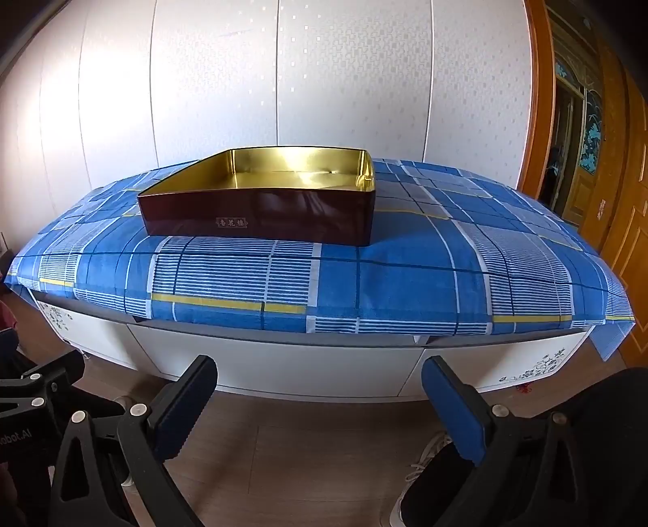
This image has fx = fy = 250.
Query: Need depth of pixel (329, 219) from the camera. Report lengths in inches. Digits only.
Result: 8.2
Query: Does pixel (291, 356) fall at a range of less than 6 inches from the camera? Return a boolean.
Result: false
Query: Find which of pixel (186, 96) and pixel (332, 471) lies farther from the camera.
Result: pixel (186, 96)
